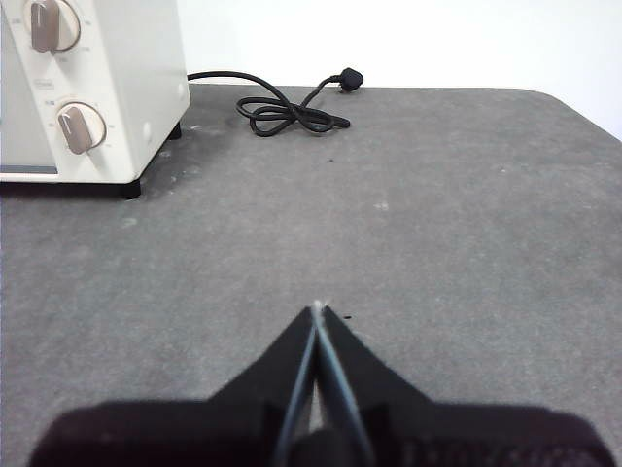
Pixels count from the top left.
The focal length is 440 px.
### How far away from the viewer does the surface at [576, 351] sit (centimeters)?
Roughly 27.5 cm.

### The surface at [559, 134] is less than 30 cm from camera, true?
Nope.

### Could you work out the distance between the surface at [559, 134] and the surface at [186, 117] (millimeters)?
Somewhere around 495 mm.

